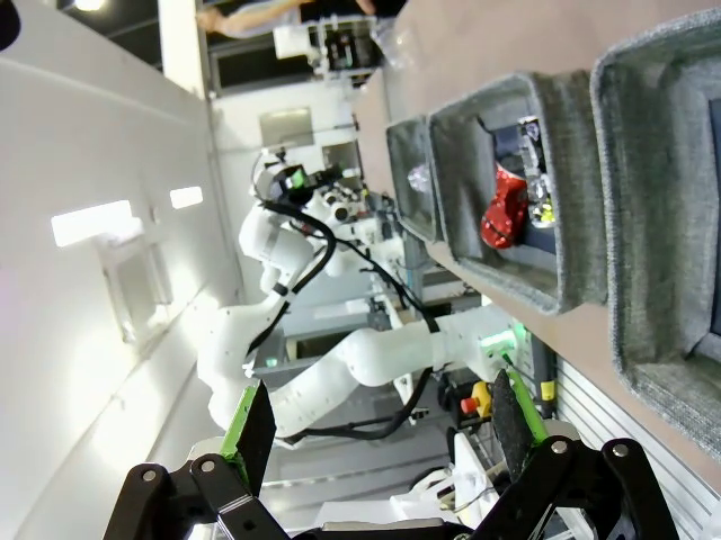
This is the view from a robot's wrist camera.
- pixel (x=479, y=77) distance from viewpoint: 21.3 in.
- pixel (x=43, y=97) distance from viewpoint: 66.6 in.
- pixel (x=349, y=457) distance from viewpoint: 146.9 in.
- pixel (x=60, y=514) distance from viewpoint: 51.9 in.
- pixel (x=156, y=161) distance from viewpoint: 132.2 in.
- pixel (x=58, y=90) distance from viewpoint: 72.3 in.
